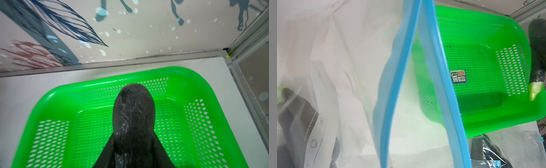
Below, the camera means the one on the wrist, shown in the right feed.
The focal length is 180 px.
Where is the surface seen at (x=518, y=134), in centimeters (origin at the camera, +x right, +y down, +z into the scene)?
(28.7, 12.8, 56.1)

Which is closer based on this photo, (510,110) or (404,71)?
(404,71)

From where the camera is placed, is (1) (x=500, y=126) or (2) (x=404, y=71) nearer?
(2) (x=404, y=71)

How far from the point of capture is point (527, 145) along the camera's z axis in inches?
22.18

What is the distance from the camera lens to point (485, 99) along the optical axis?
563 millimetres

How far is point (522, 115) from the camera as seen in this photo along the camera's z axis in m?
0.503

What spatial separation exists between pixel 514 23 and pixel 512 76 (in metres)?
0.144

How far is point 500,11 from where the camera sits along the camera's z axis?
2.509 feet

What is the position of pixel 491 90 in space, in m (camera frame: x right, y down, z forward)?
(0.231, 0.016, 0.587)

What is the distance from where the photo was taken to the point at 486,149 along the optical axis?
0.444 m

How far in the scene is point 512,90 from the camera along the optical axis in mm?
594

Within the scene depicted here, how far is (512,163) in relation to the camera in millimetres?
530

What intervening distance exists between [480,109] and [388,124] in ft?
1.610

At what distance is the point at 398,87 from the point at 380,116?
1.7 centimetres

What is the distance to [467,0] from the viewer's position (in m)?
0.665

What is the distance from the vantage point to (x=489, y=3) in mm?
705

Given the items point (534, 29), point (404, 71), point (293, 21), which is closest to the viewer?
point (404, 71)

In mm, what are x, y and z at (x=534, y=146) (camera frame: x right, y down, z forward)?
(335, 161, 579)

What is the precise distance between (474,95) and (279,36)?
1.615 ft

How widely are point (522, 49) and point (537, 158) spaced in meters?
0.285

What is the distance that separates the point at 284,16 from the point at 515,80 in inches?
24.42

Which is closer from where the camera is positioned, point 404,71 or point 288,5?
point 404,71

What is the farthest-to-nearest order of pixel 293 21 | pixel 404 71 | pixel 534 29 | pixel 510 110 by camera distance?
pixel 510 110
pixel 534 29
pixel 293 21
pixel 404 71
